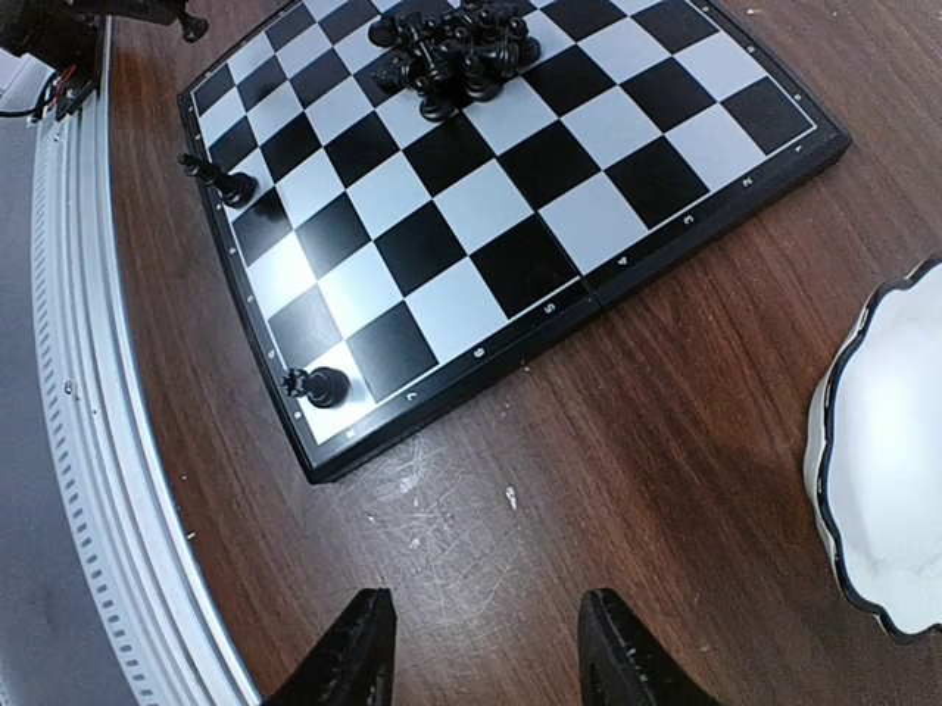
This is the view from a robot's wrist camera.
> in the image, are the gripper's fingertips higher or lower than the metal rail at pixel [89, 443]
lower
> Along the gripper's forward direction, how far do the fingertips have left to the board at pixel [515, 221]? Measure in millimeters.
136
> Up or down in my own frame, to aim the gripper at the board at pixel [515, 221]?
up
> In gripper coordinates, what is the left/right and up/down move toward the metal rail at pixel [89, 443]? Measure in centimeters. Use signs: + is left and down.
26.8, 7.8
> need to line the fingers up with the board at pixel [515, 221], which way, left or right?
right
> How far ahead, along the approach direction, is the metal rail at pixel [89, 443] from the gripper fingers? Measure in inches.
6.0
